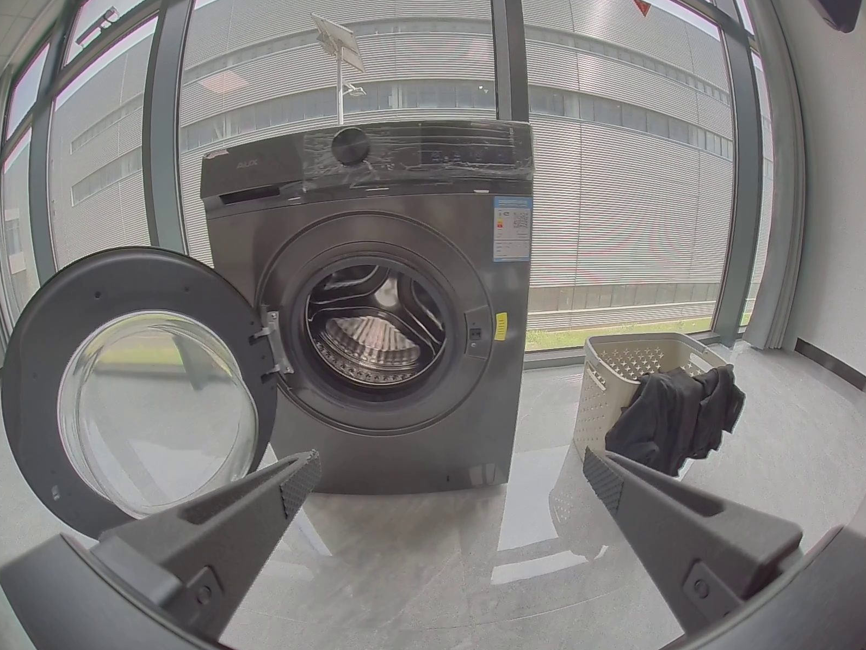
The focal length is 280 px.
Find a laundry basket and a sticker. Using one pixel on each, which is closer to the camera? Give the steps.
Laundry basket: at (622, 357), depth: about 77.2 cm
Sticker: at (513, 213), depth: about 45.2 cm
Comparison: 45.2 < 77.2
Closer: sticker
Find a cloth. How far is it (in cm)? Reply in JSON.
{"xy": [676, 418], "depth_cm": 49.5}
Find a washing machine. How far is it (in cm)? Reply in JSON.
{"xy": [378, 244], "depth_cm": 45.0}
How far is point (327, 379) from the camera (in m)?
0.55
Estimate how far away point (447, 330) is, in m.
0.52
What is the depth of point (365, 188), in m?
0.41
